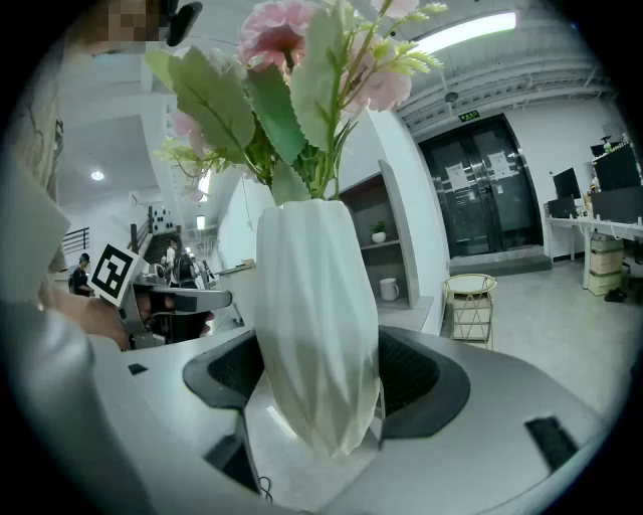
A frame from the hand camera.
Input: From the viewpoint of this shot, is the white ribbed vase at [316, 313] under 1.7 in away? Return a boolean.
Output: False
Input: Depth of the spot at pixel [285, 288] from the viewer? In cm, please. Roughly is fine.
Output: 8
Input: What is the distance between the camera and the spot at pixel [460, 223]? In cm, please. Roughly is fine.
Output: 238
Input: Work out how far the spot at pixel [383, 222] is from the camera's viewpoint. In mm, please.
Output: 653
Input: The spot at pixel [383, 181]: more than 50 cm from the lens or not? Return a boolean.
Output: True
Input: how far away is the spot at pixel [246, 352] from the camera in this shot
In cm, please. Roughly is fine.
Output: 8
